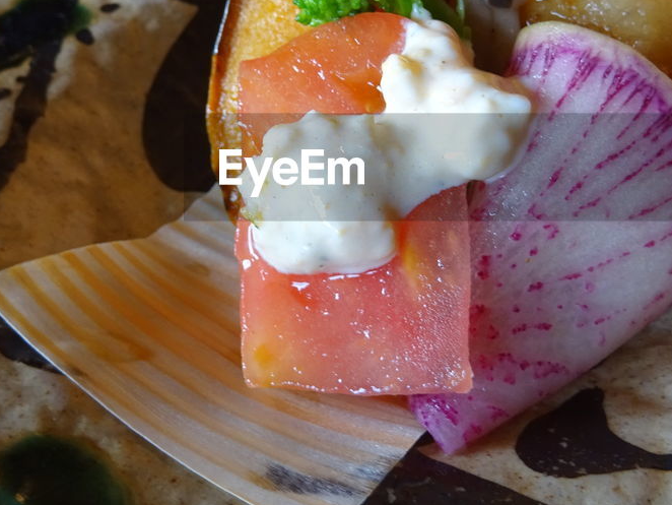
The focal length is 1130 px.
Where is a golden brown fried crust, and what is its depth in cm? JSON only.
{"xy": [639, 22], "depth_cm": 13.9}
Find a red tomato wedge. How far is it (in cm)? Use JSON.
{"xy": [362, 306], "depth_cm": 13.1}
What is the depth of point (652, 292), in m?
0.140
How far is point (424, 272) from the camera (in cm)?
12.9
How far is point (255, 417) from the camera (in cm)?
13.5
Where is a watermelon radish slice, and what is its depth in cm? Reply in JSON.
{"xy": [583, 226], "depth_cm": 13.6}
